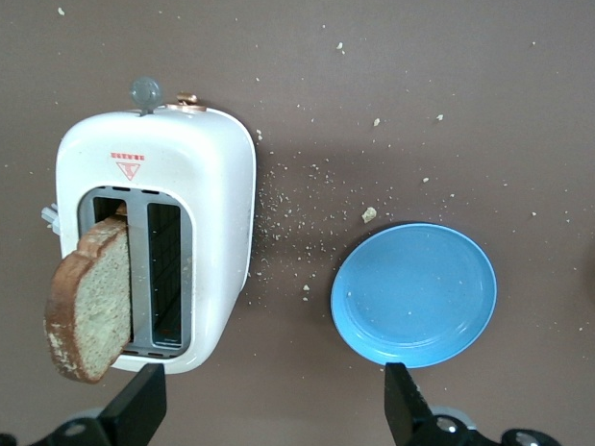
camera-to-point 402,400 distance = 119 millimetres
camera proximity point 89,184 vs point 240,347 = point 89,184
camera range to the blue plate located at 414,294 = 465 millimetres
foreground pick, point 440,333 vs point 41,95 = point 41,95
